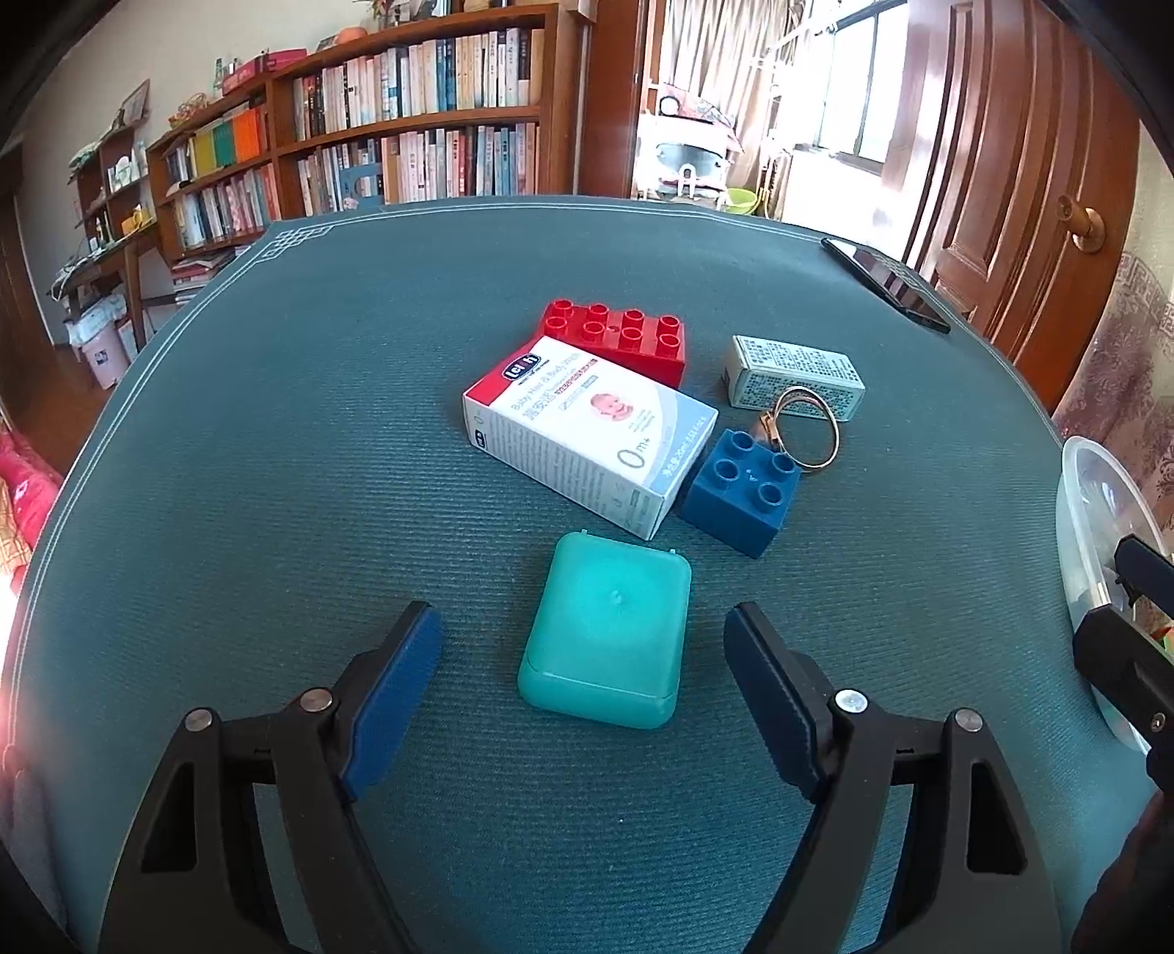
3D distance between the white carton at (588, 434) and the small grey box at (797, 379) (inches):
4.0
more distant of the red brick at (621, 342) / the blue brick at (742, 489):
red brick
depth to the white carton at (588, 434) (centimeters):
13.5
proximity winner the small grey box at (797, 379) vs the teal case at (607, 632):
teal case
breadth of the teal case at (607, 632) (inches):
1.5
